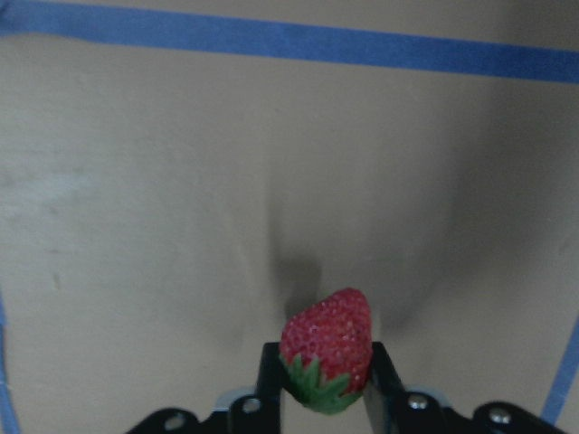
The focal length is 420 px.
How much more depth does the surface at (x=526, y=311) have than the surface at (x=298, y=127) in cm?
3.8 cm
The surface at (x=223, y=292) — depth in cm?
16.0 cm
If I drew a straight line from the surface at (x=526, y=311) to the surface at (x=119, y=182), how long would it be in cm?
16.8 cm
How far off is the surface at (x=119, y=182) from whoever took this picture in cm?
14.0 cm
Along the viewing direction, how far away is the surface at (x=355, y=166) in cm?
14.6 cm
